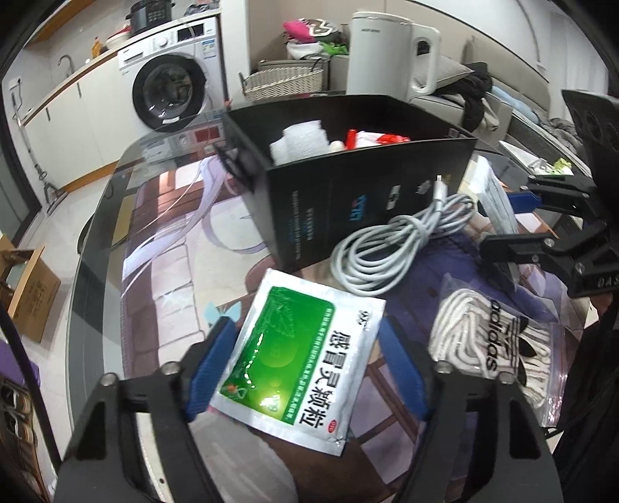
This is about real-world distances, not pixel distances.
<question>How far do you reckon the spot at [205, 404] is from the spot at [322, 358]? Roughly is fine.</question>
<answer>6 cm</answer>
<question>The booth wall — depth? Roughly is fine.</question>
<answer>This photo doesn't show any booth wall.</answer>
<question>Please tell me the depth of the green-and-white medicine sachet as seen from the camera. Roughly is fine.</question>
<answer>11 cm</answer>
